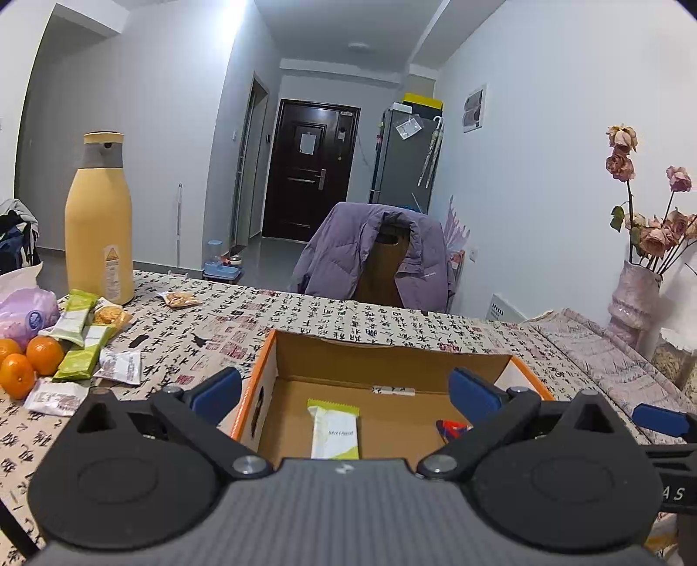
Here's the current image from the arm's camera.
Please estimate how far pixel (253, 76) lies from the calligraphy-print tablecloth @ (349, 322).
11.1 feet
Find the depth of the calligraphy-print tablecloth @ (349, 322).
2.0 feet
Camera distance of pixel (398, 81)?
12.4 feet
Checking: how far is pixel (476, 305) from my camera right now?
5.8 feet
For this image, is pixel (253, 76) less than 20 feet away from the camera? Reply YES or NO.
YES
